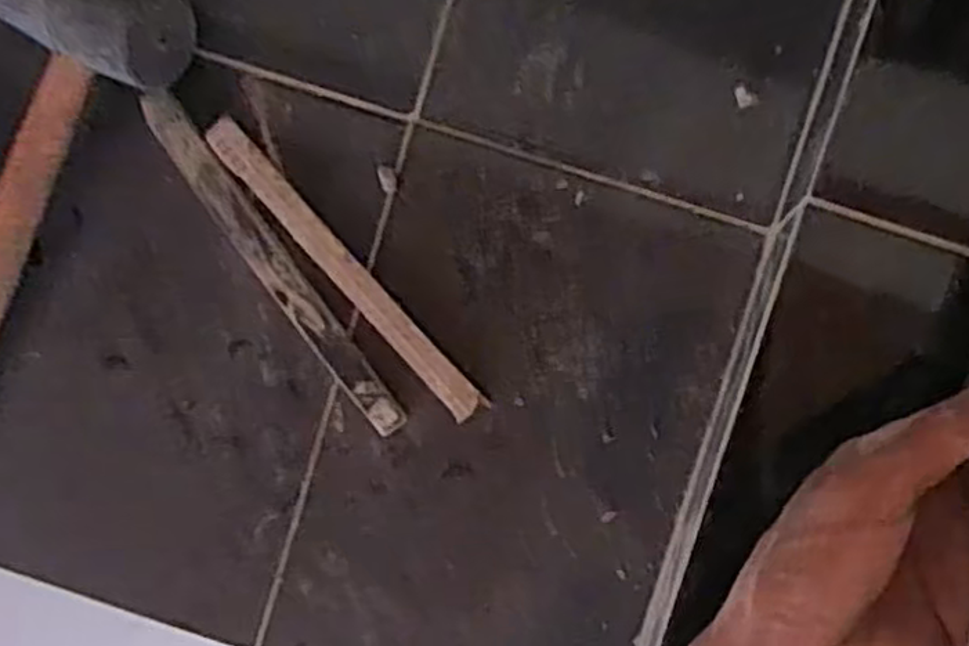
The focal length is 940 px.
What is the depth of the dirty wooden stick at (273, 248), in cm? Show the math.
Edge pixels: (145, 92), (396, 431)
Real span ≈ 21.7 cm
Span in pixels = √((396 − 145)² + (431 − 92)²) = 422 px
Distance = focal length × real span / span in pixels = 940 × 21.7 / 422 = 48.3 cm
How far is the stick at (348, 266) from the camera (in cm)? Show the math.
Edge pixels: (213, 124), (475, 413)
Real span ≈ 20.0 cm
Span in pixels = √((475 − 213)² + (413 − 124)²) = 390 px
Distance = focal length × real span / span in pixels = 940 × 20.0 / 390 = 48.2 cm
